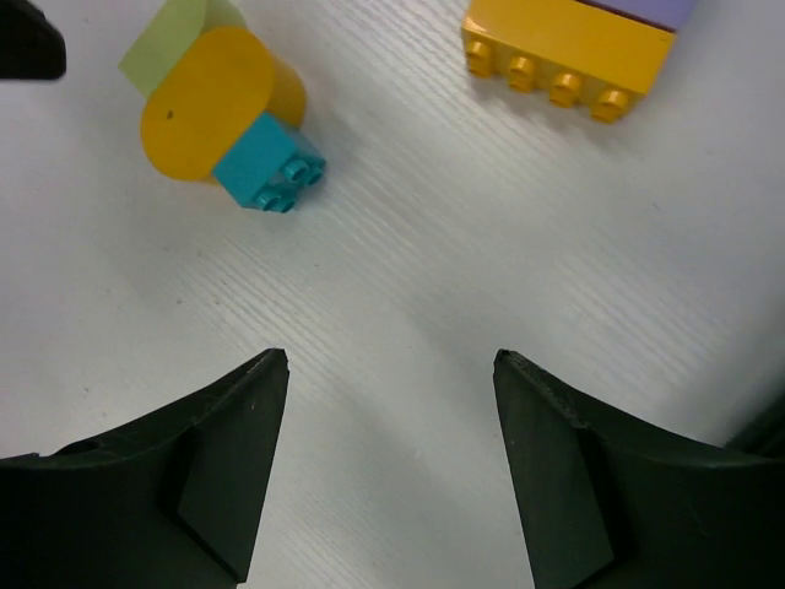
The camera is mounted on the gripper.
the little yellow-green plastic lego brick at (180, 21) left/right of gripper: Left
